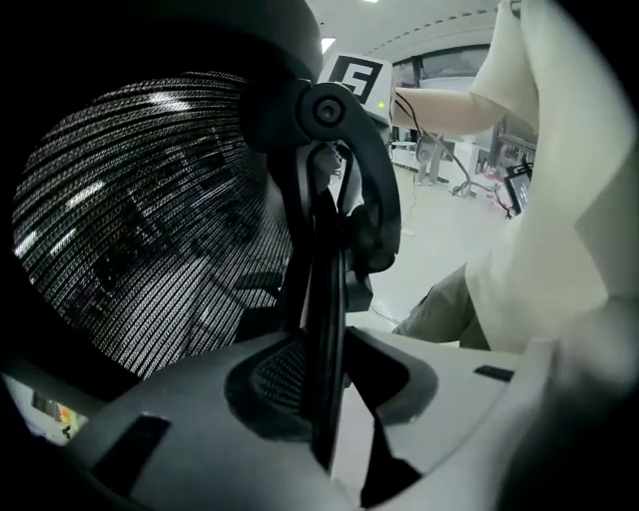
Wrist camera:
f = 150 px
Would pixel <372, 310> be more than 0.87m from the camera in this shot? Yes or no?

Yes.

